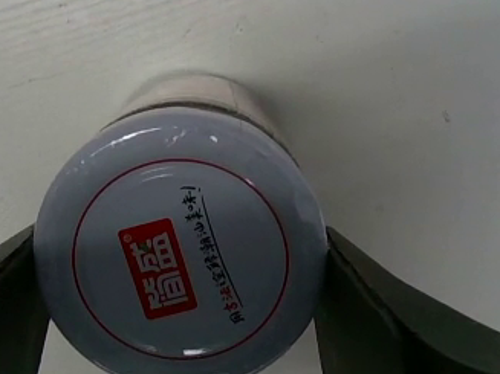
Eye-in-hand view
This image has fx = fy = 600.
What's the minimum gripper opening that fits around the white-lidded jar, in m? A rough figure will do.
0.06 meters.
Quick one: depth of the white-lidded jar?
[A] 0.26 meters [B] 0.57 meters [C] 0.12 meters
C
